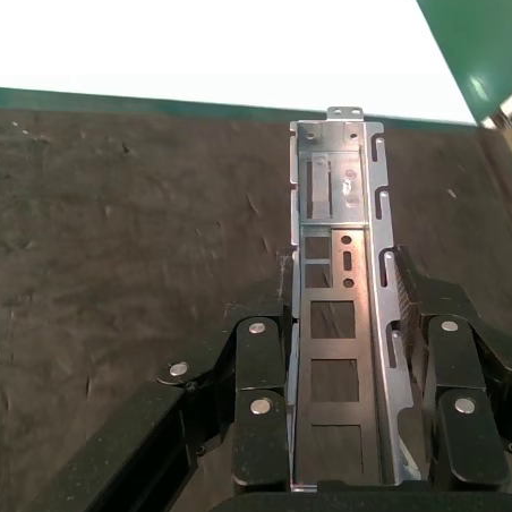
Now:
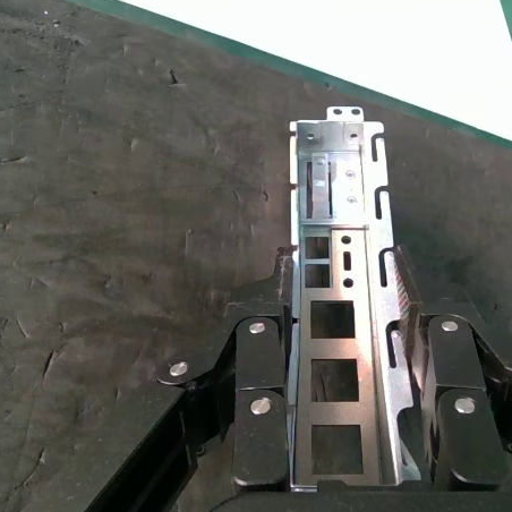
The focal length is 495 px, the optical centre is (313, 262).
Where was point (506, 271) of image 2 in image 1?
[429, 234]
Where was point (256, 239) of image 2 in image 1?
[218, 262]
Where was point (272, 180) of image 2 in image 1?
[221, 211]
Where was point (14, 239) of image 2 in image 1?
[40, 305]
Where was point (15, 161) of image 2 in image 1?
[24, 247]
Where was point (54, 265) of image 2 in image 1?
[74, 317]
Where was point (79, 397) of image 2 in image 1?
[116, 406]
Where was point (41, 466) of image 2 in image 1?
hidden
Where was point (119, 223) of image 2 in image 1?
[112, 274]
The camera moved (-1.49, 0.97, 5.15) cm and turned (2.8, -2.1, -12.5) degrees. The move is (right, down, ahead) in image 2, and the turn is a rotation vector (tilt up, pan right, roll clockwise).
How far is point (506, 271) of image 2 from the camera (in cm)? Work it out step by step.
In image 1: (429, 234)
Lens distortion: small
With the camera's turn undone = (429, 234) rotated by (-2.8, 2.1, 12.5) degrees = (449, 286)
Shift in x = 449 - 506 = -57 px
Pixels from centre = 449 - 313 = 136 px
Depth = (focal length · move right - pixels from centre · move ahead) / shift = (495 · (-1.49) - 136 · 5.15) / (-57) = (-737.55 - 700.4) / (-57) = -1437.95 / (-57) = 25.2 cm
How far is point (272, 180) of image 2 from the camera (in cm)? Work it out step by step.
In image 1: (221, 211)
Lens distortion: small
With the camera's turn undone = (221, 211) rotated by (-2.8, 2.1, 12.5) degrees = (250, 219)
Shift in y = 219 - 180 = 39 px
Pixels from centre = 219 - 262 = -43 px
Depth = (focal length · move down - pixels from centre · move ahead) / shift = (495 · 0.97 - (-43) · 5.15) / 39 = (480.15 - (-221.45)) / 39 = 701.6 / 39 = 18.0 cm
